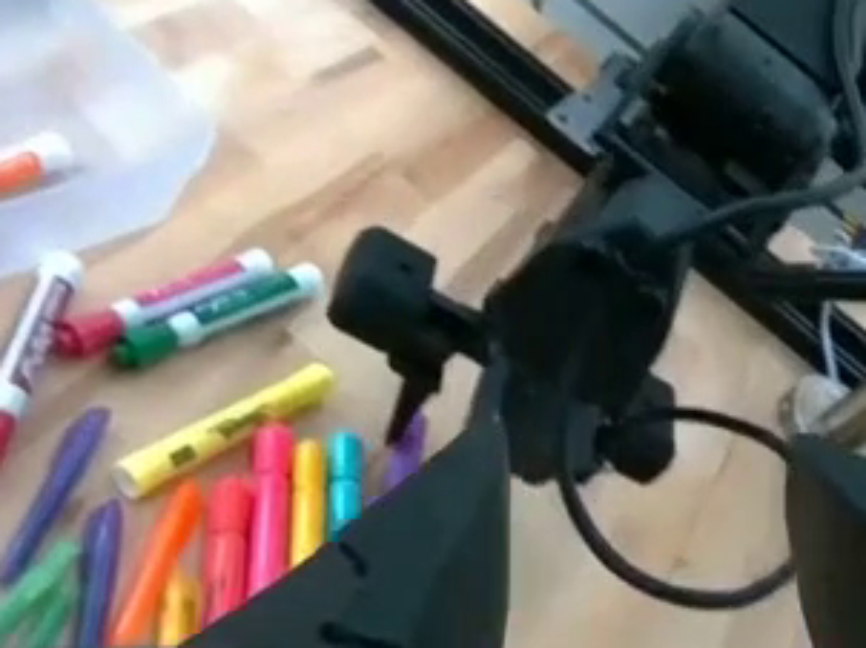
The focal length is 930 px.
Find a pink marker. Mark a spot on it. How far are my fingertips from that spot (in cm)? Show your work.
Where the fingertips would meet: at (662, 471), depth ≈ 11.0 cm
Pink marker: at (87, 331), depth ≈ 43.4 cm
Ahead = object depth - fingertip depth = 43.4 - 11.0 = 32.4 cm
Right of the fingertips ≈ -23.9 cm
Down from the fingertips ≈ -0.9 cm
Straight-line distance = √(ahead² + right² + down²) = √(32.4² + (-23.9)² + (-0.9)²) = 40.3 cm
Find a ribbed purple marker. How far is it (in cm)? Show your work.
Position in the image: (87, 428)
Opposite edges: (7, 585), (98, 407)
Size in the image = √((98 - 7)² + (585 - 407)²) = 200 px
Physical size ≈ 8.6 cm
Distance from the camera = focal length · physical size / size in the image = 930 · 8.6 / 200 = 40.0 cm
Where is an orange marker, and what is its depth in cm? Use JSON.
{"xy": [10, 170], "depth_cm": 46.2}
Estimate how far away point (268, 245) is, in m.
0.54
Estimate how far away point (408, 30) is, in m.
0.76
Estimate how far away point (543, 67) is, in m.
0.81
